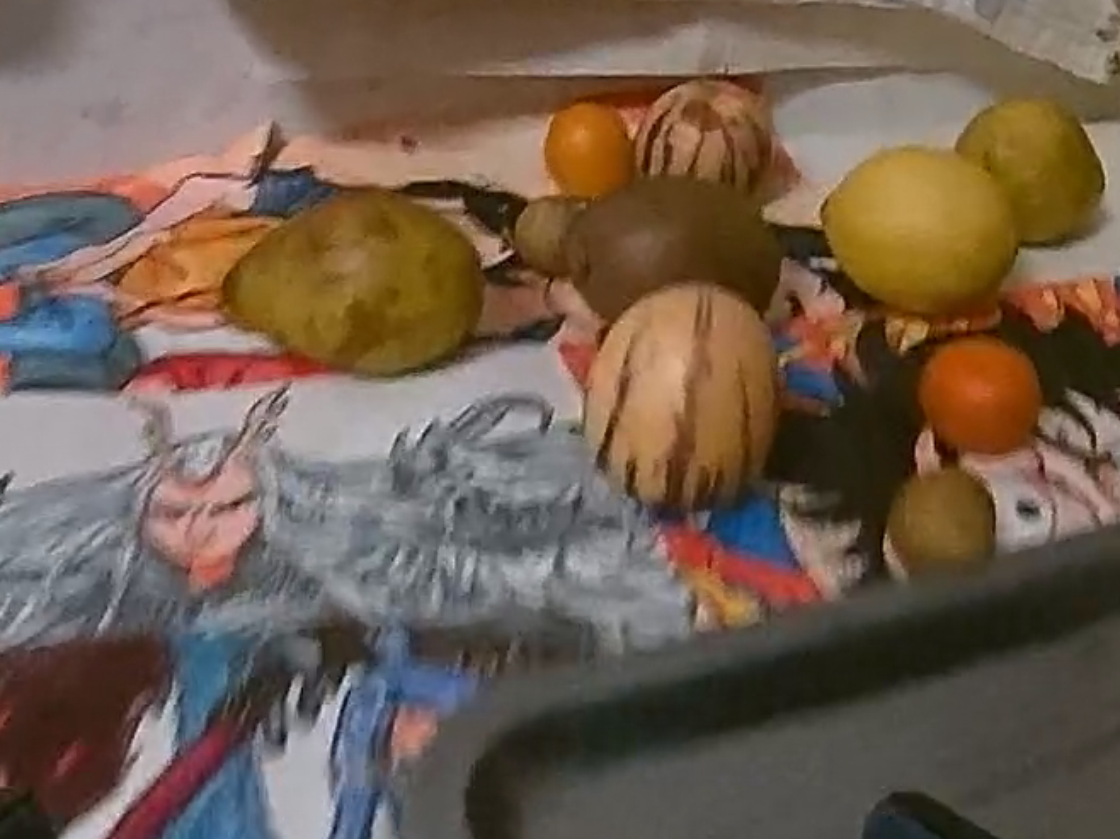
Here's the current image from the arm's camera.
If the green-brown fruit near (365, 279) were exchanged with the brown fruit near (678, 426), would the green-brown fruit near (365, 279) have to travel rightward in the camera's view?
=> yes
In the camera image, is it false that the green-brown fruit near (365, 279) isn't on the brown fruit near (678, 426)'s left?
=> yes
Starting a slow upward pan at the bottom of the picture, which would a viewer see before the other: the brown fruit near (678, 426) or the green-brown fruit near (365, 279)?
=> the brown fruit
